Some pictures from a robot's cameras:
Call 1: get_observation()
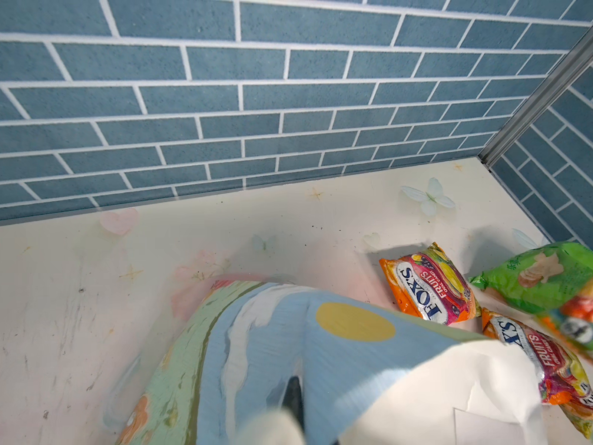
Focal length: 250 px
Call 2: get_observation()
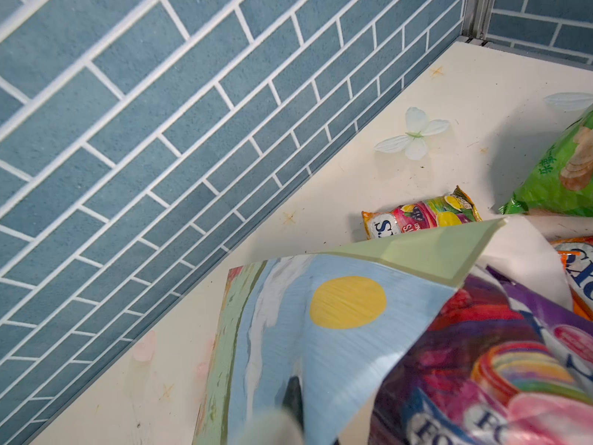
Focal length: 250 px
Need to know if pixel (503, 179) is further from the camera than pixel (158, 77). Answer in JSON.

{"estimate": true}

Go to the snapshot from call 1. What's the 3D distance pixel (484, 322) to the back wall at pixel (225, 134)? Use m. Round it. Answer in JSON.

{"estimate_m": 0.49}

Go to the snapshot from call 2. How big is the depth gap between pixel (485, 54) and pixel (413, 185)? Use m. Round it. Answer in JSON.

{"estimate_m": 0.07}

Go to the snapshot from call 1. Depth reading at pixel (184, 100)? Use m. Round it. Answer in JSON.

{"estimate_m": 0.35}

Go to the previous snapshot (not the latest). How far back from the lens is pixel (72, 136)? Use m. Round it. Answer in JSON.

{"estimate_m": 0.34}

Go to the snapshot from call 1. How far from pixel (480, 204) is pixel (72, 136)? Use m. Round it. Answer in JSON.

{"estimate_m": 0.73}

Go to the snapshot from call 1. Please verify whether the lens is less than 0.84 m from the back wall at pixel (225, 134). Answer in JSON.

{"estimate": true}

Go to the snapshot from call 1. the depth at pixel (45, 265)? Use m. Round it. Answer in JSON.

{"estimate_m": 0.35}

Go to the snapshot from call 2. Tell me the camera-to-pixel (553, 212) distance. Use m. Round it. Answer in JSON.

{"estimate_m": 0.28}

